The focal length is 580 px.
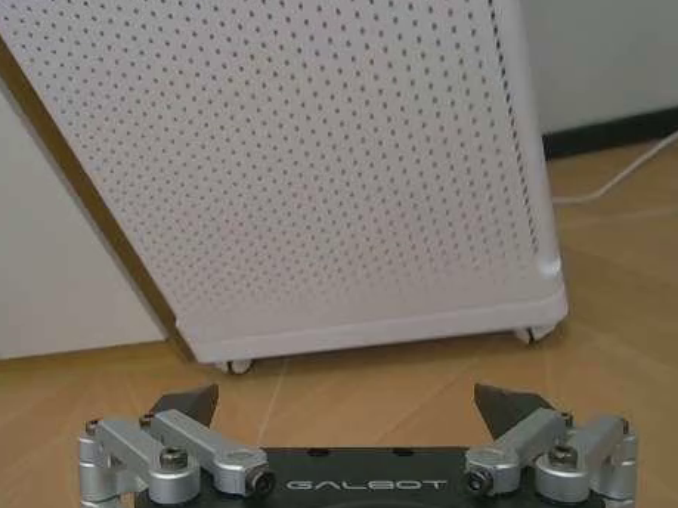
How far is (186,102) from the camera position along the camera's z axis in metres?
0.65

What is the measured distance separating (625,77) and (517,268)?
57.2cm

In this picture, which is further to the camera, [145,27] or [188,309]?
[188,309]

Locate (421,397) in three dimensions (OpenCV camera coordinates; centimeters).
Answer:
(11.3, 19.8, 79.9)

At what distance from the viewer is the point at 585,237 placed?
96.2 centimetres

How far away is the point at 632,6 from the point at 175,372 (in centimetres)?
100.1

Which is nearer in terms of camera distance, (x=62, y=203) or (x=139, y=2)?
(x=139, y=2)

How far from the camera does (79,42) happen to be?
63.3 centimetres

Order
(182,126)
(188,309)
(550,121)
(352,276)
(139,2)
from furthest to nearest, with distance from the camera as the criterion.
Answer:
(550,121) → (188,309) → (352,276) → (182,126) → (139,2)

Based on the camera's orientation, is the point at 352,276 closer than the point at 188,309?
Yes

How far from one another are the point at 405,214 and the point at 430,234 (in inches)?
1.57

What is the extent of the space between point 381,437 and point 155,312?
423 millimetres

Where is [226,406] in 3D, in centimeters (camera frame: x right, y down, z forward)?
(-17.7, 24.1, 90.5)

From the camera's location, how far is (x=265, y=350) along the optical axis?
2.864ft

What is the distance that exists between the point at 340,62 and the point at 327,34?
30 mm

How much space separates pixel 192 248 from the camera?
2.574ft

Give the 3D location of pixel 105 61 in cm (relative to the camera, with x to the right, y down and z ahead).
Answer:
(-26.0, -21.4, 64.0)

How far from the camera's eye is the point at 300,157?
670mm

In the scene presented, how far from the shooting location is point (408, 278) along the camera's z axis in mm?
751

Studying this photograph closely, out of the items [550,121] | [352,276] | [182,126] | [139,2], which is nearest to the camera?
[139,2]

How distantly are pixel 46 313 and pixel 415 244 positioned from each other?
67.1 centimetres

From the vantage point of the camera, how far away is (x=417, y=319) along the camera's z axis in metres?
0.79

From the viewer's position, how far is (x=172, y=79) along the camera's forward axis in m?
0.64
